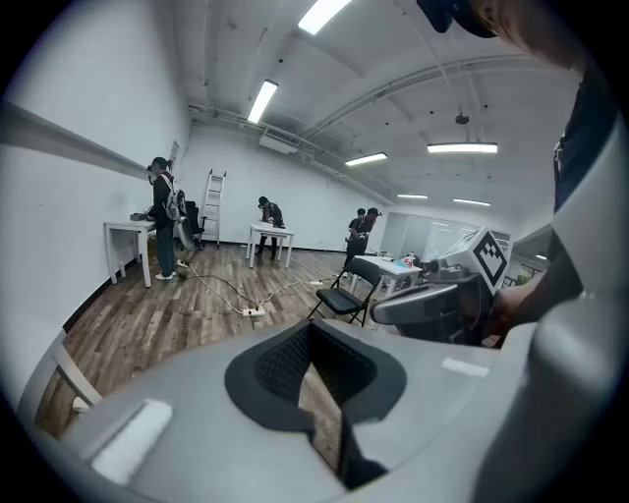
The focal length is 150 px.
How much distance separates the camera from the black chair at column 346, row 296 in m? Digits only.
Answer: 1.54
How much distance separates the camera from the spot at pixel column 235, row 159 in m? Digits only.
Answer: 3.52
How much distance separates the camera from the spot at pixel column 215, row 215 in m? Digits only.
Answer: 3.56
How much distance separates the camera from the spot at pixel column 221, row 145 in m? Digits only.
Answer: 3.22
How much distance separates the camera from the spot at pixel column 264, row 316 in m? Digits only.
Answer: 1.55
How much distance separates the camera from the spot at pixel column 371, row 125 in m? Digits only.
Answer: 2.75
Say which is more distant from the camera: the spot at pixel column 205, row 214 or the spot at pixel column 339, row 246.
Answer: spot at pixel column 339, row 246
